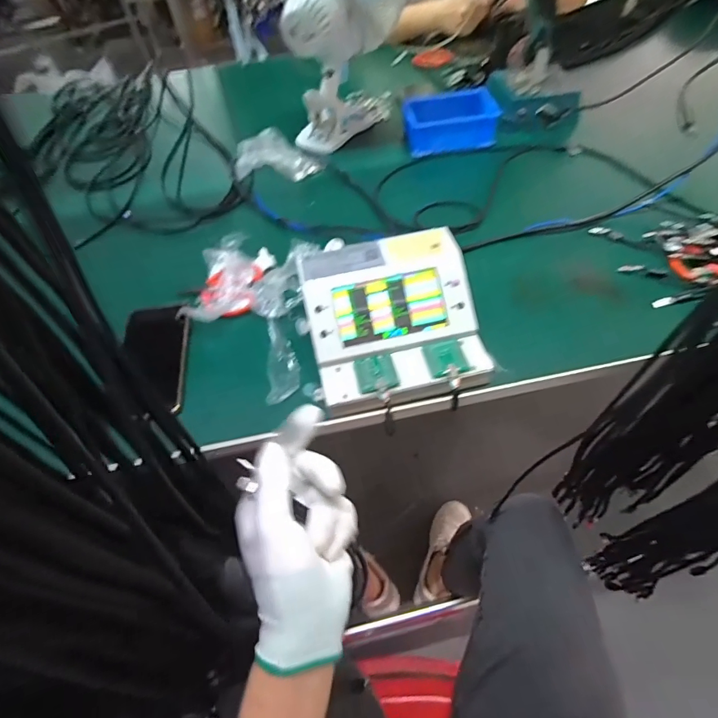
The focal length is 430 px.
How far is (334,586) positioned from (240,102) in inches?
36.49

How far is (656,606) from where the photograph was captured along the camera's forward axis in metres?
0.795

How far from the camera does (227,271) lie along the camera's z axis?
566 millimetres

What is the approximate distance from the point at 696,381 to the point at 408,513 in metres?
0.752

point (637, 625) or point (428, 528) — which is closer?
point (637, 625)

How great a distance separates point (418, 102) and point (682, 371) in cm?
56.6

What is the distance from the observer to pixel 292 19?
24.38 inches

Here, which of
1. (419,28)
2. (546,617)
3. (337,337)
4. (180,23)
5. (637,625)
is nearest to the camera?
(337,337)

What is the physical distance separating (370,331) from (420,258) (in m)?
0.095

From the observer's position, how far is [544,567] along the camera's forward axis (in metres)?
0.545

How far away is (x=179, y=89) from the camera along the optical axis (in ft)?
3.047

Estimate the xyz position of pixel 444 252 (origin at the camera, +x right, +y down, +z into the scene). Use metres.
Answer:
(0.091, -0.113, 0.460)

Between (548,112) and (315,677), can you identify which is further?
(548,112)

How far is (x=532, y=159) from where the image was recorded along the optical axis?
0.697 m

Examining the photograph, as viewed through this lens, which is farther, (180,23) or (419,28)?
(180,23)

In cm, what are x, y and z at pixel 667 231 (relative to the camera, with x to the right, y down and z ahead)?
(39.9, -16.5, 56.0)

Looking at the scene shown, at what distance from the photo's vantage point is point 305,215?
645mm

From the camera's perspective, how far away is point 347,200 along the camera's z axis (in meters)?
0.665

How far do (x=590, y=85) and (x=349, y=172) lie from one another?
65.3cm

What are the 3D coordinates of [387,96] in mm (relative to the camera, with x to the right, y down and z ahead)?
(56, -520, 859)

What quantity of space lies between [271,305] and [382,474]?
734 mm

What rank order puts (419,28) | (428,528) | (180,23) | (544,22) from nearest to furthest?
(544,22) → (419,28) → (428,528) → (180,23)

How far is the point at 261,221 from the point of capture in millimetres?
638
